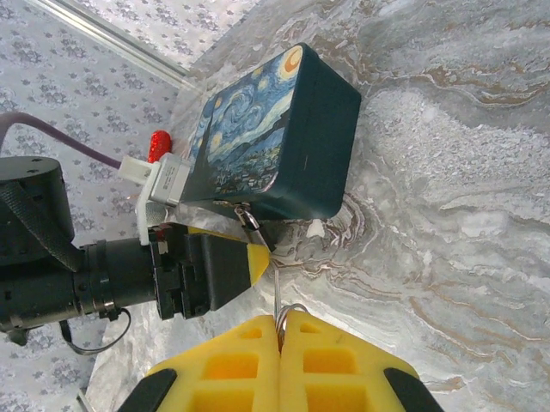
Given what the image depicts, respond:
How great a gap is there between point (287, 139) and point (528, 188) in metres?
0.146

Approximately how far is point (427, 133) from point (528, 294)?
123 mm

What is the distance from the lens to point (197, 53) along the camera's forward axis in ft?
2.541

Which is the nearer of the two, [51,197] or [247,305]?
[51,197]

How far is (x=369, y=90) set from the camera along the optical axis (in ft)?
0.984

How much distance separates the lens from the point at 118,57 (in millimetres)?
767

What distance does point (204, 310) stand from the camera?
0.852 ft

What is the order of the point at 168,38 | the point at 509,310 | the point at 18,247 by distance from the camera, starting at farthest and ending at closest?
the point at 168,38 → the point at 18,247 → the point at 509,310

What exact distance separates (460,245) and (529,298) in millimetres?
43

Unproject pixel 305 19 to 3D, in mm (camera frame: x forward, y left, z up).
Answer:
(434, -38, 244)

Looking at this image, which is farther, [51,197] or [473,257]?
[51,197]

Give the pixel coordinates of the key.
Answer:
(278,296)

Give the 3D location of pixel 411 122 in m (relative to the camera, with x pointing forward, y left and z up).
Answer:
(0.253, -0.102, 0.064)

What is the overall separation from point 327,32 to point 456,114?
217mm

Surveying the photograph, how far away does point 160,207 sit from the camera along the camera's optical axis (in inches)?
10.94

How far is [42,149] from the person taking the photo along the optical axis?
0.655 metres

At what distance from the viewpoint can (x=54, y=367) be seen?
625mm

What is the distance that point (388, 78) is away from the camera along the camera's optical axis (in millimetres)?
287
